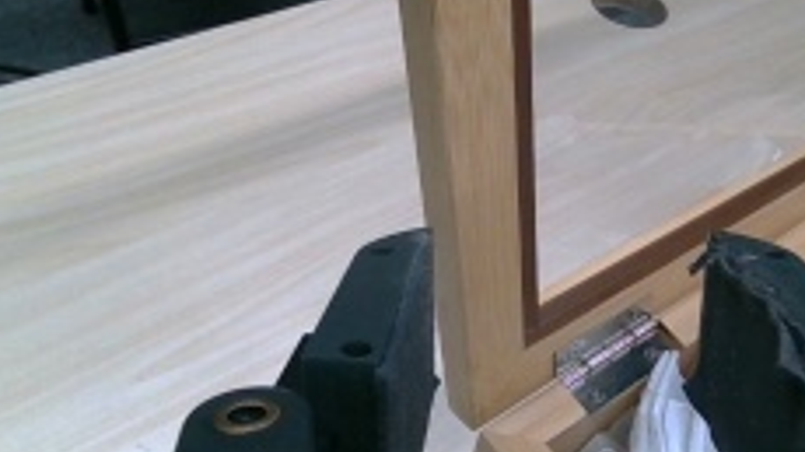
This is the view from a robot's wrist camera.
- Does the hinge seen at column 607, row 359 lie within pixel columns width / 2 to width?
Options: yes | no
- yes
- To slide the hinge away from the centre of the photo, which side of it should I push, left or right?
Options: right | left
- left
